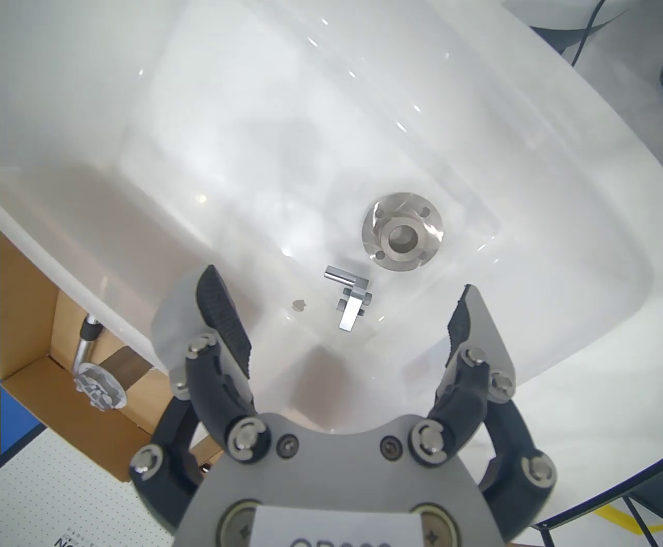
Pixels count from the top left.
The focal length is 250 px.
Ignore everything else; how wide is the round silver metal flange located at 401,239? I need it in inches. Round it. 2 in
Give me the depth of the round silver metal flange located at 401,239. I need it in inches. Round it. 7 in
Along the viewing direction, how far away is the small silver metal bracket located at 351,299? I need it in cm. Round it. 19 cm
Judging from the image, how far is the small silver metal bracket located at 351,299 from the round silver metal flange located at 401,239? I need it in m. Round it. 0.06 m
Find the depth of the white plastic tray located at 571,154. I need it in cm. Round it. 14 cm
